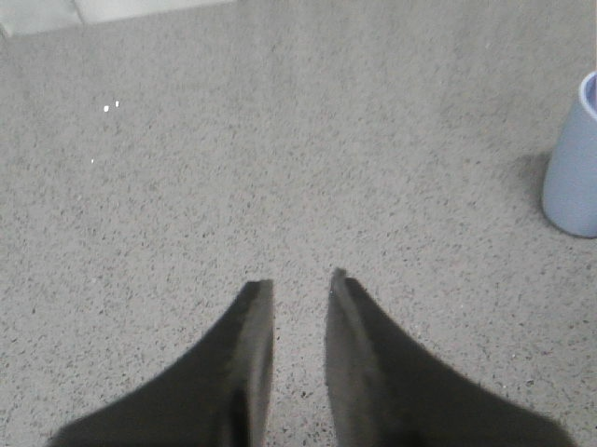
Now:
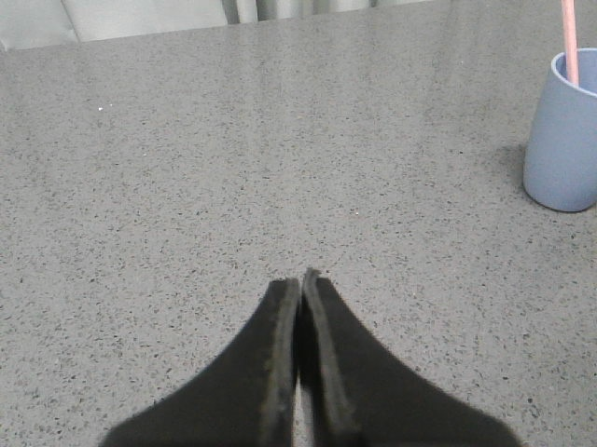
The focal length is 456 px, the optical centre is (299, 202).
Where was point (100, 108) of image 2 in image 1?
[106, 108]
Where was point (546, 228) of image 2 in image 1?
[561, 256]
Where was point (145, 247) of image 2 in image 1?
[152, 274]
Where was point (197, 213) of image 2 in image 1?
[203, 235]
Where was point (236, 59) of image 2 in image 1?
[245, 44]
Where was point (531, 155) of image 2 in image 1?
[551, 179]
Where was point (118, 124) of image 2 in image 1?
[125, 127]
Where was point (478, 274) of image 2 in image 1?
[486, 310]
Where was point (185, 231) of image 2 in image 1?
[191, 256]
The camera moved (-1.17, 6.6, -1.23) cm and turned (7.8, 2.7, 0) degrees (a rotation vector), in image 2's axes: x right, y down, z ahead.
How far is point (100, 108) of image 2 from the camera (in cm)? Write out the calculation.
In image 1: (106, 108)
Lens distortion: small
Corrected for the turn = (106, 108) rotated by (-7.8, -2.7, 0) degrees = (84, 170)
Shift in y = 170 − 108 = 62 px
Pixels from centre = 170 − 202 = -32 px
Depth = (focal length × move down − pixels from centre × move ahead) / shift = (456 × 6.6 − (-32) × (-1.23)) / 62 = (3009.6 − 39.36) / 62 = 2970.24 / 62 = 47.9 cm
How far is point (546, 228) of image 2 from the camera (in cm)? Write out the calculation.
In image 1: (561, 256)
Lens distortion: small
Corrected for the turn = (561, 256) rotated by (-7.8, -2.7, 0) degrees = (539, 318)
Shift in y = 318 − 228 = 90 px
Pixels from centre = 318 − 202 = 116 px
Depth = (focal length × move down − pixels from centre × move ahead) / shift = (456 × 6.6 − 116 × (-1.23)) / 90 = (3009.6 − (-142.68)) / 90 = 3152.28 / 90 = 35.0 cm
